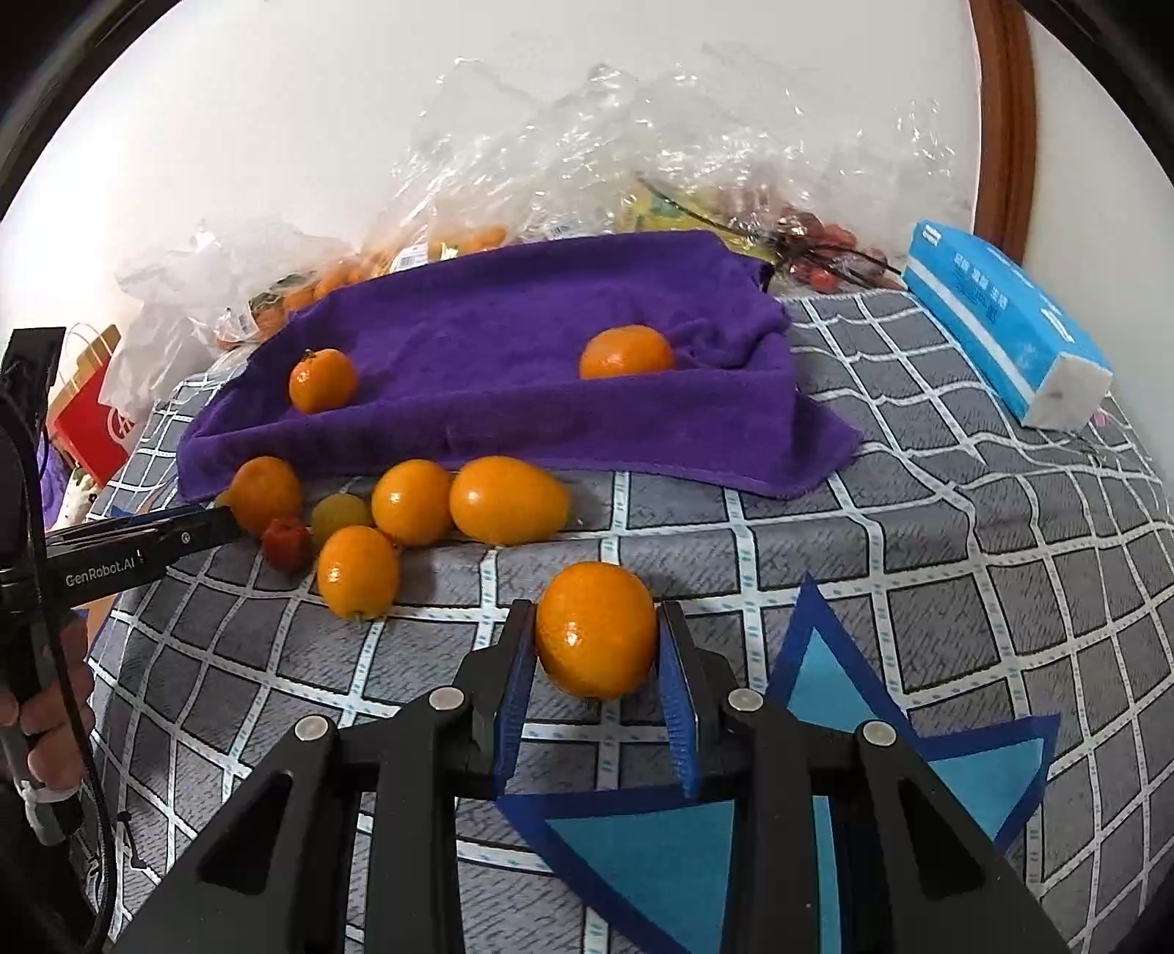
If the image were rotated 90 degrees counterclockwise, would the orange at 596,614 be below or above the small red fruit at 287,544?
=> above
To put the checkered cloth at 947,594 at the image centre by turning the camera, should the camera turn left or right?
=> right
From the camera's view, which side of the orange at 596,614 should I push, left or right, to slide it toward the small red fruit at 287,544?
=> right
Suppose someone stood far beyond both objects, looking straight back toward the camera. Which would be nearer to them, the small red fruit at 287,544 or the orange at 596,614?
=> the small red fruit
For someone facing the lens head-on, which arm, right or left, would have to reach across their body to touch the checkered cloth at 947,594?
=> right
